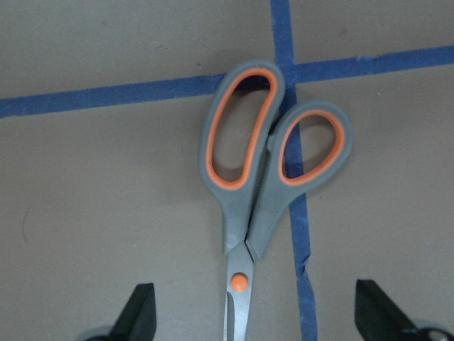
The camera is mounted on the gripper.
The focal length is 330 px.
How far in the gripper's pointing direction does the scissors lie beyond the fingertips? Give it in millimeters. Roughly is fine.
=> 27
gripper axis vs the scissors: inside 20 mm?
=> No.
